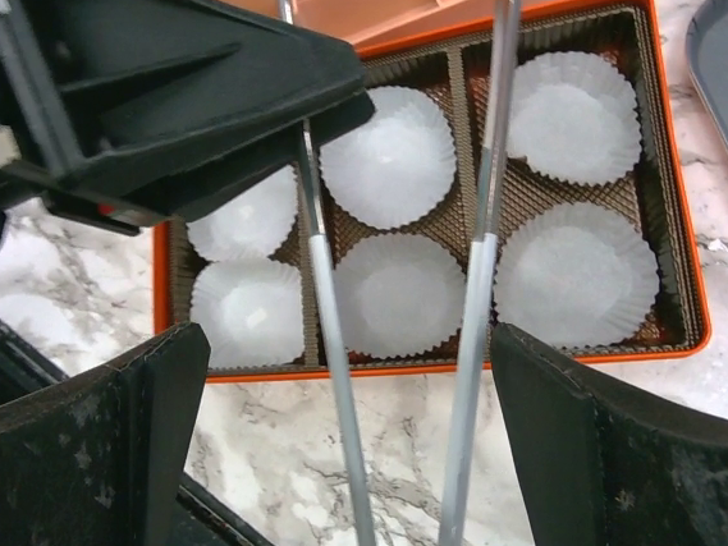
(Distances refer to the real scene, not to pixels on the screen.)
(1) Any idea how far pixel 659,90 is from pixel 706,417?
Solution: 0.244 metres.
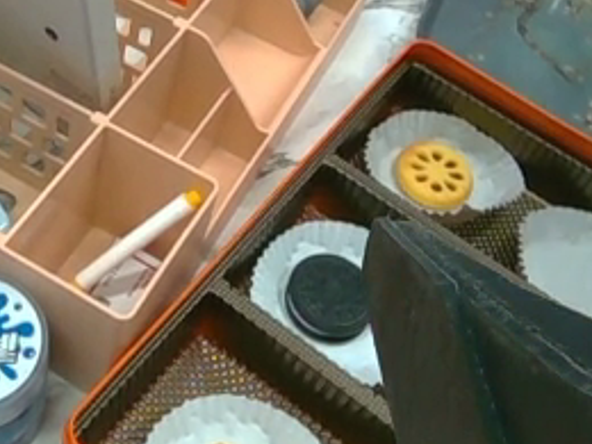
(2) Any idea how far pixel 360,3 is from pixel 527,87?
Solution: 0.126 metres.
